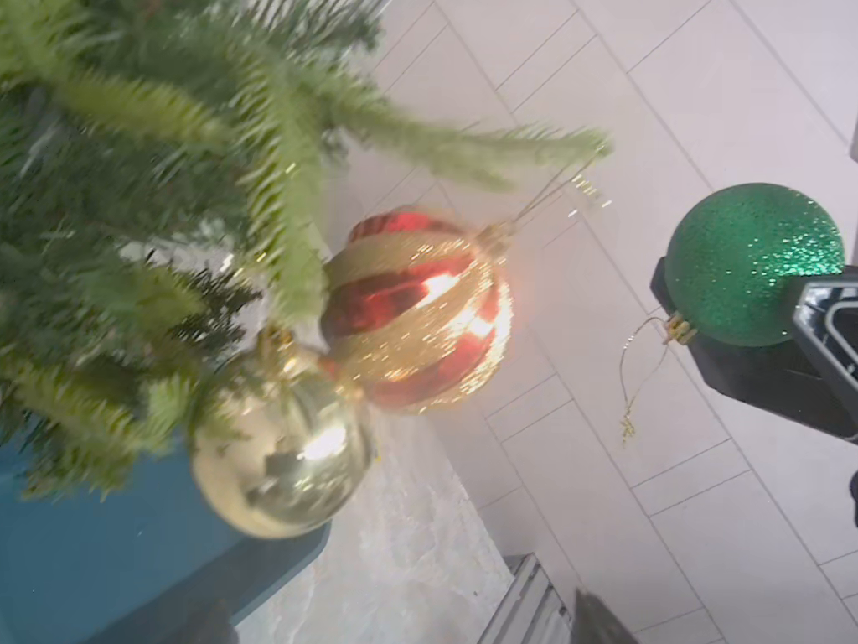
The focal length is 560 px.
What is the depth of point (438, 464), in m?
0.695
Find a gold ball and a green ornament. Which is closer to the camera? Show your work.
Gold ball: at (280, 451), depth ≈ 15.9 cm
Green ornament: at (755, 235), depth ≈ 19.2 cm
Compare the depths: 15.9 < 19.2
Closer: gold ball
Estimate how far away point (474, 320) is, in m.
0.188
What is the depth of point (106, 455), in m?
0.181
